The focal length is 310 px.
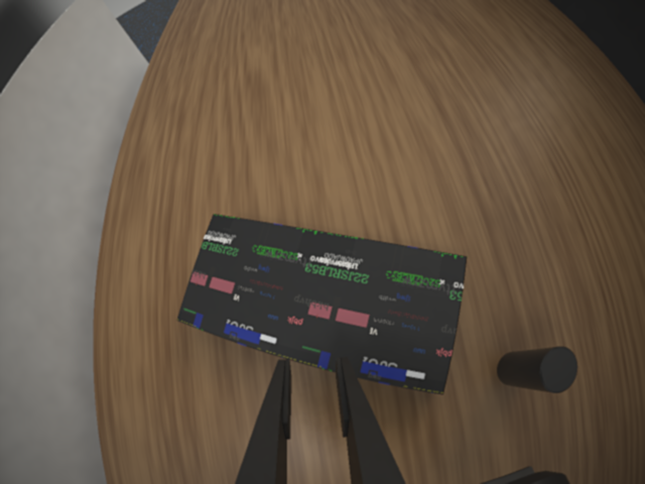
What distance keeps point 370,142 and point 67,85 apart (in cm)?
70.9

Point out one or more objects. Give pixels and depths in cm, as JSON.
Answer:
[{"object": "box", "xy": [329, 299], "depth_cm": 18.0}, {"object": "cylinder", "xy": [539, 369], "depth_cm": 11.1}]

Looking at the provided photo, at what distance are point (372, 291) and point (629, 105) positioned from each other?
369mm

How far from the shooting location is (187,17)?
433 mm

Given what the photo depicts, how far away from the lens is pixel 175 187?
27.3 centimetres

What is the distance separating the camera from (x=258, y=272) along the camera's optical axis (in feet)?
0.639

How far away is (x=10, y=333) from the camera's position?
30.7 cm

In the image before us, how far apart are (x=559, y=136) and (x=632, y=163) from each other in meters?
0.089

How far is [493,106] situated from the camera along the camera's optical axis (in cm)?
23.8

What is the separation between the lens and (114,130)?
0.654m

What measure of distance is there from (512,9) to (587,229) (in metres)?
0.331

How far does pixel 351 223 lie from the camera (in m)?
0.224

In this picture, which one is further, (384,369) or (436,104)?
(436,104)

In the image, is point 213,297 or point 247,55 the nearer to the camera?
point 213,297

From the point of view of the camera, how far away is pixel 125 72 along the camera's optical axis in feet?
2.293

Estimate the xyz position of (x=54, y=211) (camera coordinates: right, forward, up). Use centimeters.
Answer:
(-51.6, 45.1, 5.9)

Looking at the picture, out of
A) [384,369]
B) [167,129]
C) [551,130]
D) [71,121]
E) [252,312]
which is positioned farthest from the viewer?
[71,121]

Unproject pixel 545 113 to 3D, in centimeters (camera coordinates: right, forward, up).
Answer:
(20.9, 22.6, 12.0)
